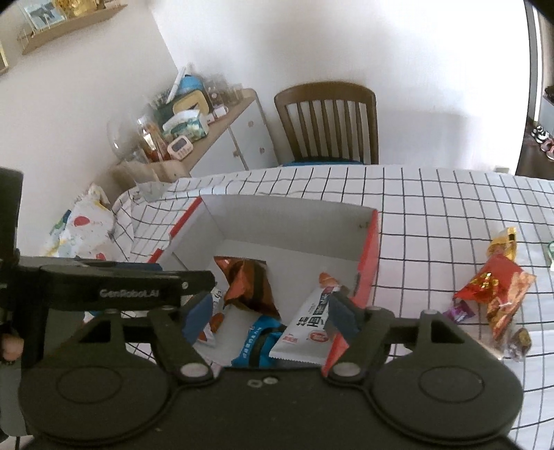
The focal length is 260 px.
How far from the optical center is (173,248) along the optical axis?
35.8cm

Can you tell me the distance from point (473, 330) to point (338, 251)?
215 mm

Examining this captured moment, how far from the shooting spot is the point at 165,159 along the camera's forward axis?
2.345 feet

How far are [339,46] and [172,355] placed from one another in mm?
1065

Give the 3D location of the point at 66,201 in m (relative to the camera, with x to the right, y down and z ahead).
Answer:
(-0.652, -0.110, 0.620)

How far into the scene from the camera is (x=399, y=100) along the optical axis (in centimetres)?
84.7

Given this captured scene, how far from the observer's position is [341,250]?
34.5 cm

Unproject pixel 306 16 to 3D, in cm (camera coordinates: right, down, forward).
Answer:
(12.9, -82.1, 69.5)

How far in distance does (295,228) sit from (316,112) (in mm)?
831

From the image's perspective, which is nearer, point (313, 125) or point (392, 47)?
point (392, 47)

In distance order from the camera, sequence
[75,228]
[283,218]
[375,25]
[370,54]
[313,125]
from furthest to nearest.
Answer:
1. [313,125]
2. [370,54]
3. [375,25]
4. [75,228]
5. [283,218]

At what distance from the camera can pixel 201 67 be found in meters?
0.967

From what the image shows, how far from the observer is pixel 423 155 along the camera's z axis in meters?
0.988

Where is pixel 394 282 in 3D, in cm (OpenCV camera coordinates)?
(16.2, 6.1, 31.0)

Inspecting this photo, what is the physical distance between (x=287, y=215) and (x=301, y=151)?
905 millimetres

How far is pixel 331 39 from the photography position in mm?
747

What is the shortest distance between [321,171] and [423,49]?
0.735 meters

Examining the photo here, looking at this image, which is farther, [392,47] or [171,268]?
[392,47]

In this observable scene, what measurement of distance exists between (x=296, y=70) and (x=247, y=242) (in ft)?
2.747

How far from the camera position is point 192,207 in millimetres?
385

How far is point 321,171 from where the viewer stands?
518 mm

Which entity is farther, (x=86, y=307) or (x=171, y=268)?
(x=171, y=268)

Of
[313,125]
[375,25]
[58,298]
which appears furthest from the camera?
[313,125]
